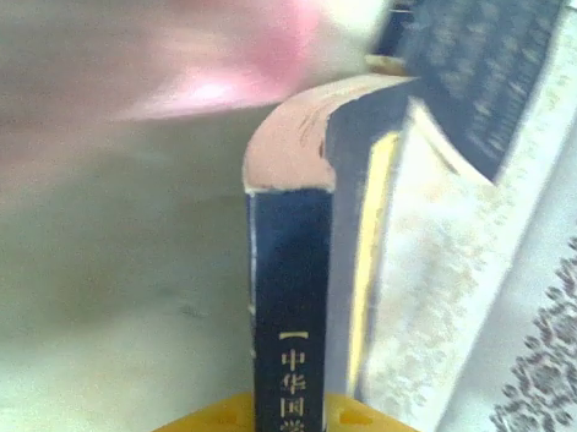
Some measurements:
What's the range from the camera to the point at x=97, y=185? around 0.094 m
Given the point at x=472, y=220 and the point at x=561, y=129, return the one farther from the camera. the point at x=561, y=129
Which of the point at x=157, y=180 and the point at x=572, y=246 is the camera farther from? the point at x=572, y=246
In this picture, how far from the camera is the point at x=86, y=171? around 0.091 m
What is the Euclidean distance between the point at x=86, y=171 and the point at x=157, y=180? around 0.017 m
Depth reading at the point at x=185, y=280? around 0.122 m
